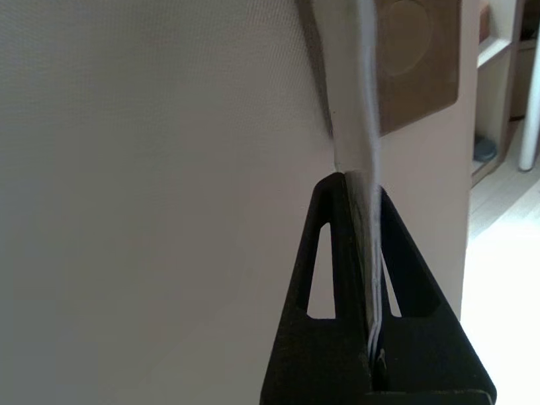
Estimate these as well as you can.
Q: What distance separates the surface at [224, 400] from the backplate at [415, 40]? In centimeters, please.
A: Approx. 31.4cm
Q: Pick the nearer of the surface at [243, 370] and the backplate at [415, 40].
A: The backplate at [415, 40]
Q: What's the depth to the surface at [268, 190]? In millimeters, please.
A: Approx. 252mm
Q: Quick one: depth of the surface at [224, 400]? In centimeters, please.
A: Approx. 36.7cm
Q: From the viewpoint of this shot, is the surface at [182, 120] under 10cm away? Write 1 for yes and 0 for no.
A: 0
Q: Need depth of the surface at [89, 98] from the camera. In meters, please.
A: Approx. 0.182m
